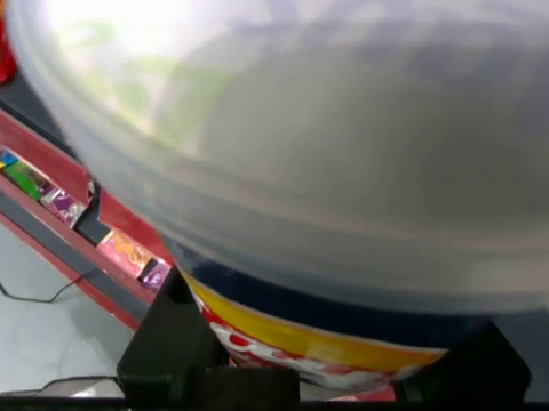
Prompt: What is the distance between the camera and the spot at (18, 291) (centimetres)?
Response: 122.1 centimetres

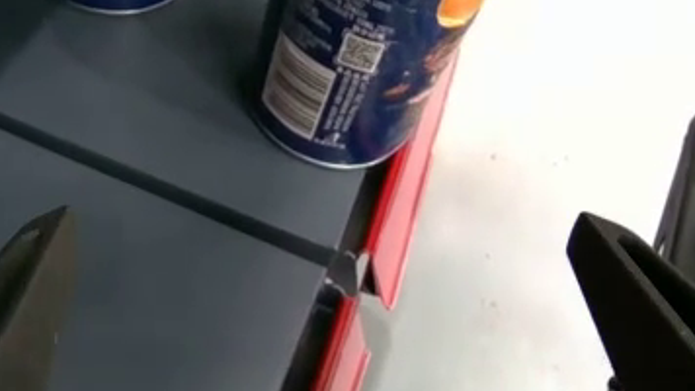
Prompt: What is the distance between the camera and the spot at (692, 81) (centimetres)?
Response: 156.3 centimetres

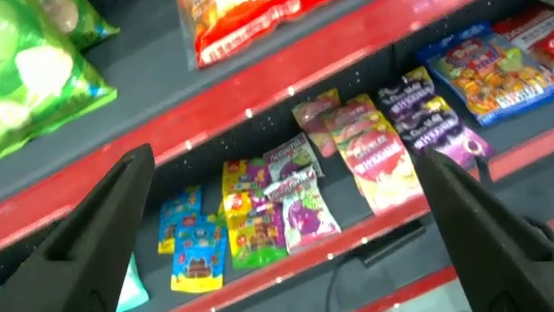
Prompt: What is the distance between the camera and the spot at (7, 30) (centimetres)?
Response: 33.3 centimetres

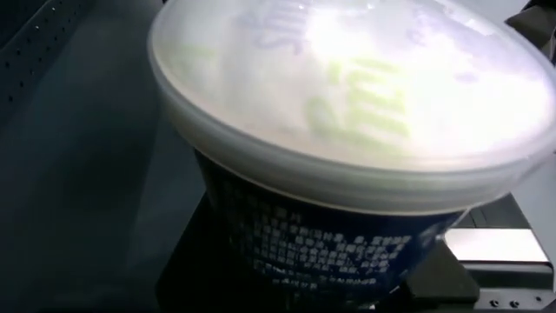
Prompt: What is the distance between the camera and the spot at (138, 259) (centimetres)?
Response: 22.3 centimetres

